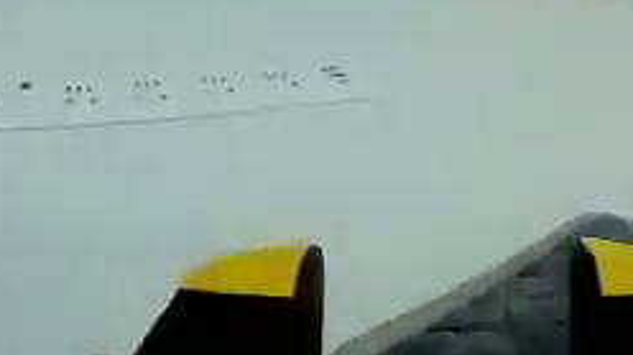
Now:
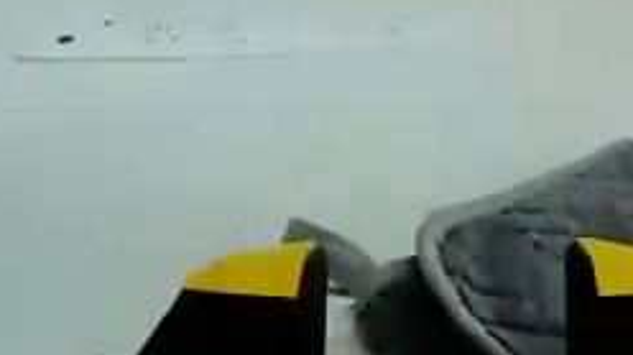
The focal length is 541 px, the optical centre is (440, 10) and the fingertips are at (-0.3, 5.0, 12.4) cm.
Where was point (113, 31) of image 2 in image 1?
[33, 95]
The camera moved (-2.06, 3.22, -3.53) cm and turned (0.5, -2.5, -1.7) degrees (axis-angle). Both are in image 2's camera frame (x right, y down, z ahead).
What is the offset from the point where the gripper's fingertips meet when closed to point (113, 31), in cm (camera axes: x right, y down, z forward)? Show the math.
Same point in image 1: (33, 95)
Lens distortion: too large to triangulate
Estimated depth ≈ 27.4 cm
Right of the camera ≈ -19.0 cm
Down from the camera ≈ 1.2 cm
From the fingertips = (right, down, depth) − fingertips = (-19.0, 1.2, 27.4) − (-0.3, 5.0, 12.4) = (-18.7, -3.8, 15.0) cm
Would the fingertips close on that exact spot? no
